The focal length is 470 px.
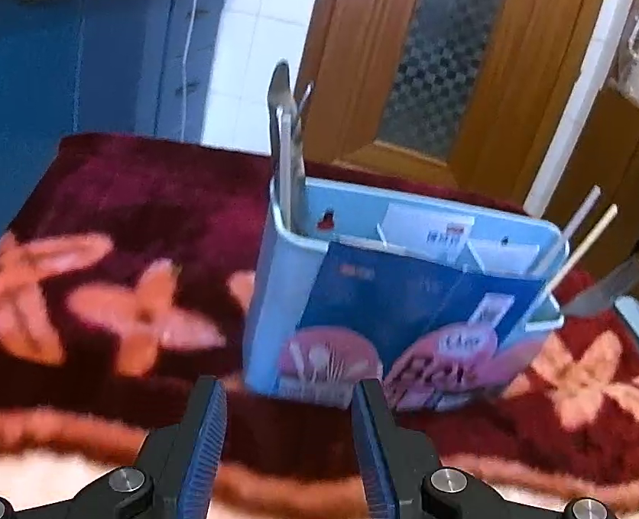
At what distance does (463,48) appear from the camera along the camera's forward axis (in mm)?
1333

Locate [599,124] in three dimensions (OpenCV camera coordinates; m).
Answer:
(0.814, -0.390, 1.154)

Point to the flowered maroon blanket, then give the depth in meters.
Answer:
[120,219], 0.358 meters

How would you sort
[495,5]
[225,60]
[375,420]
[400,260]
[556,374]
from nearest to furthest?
[375,420] < [400,260] < [556,374] < [495,5] < [225,60]

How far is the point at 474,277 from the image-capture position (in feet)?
0.708

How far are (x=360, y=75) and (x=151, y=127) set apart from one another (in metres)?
0.670

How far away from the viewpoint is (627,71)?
104.8 centimetres

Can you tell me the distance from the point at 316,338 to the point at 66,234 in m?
0.222

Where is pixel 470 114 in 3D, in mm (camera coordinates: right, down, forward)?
(496, -471, 1438)

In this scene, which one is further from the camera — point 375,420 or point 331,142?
point 331,142

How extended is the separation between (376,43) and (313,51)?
20.0 centimetres

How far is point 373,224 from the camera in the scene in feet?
0.887

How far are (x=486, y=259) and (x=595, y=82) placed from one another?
1.359 meters

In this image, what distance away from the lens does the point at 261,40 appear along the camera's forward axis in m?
1.425

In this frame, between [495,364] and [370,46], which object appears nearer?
[495,364]

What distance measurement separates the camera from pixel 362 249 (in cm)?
20.3

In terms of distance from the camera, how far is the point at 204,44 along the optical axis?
133.3cm

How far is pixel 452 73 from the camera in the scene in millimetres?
1382
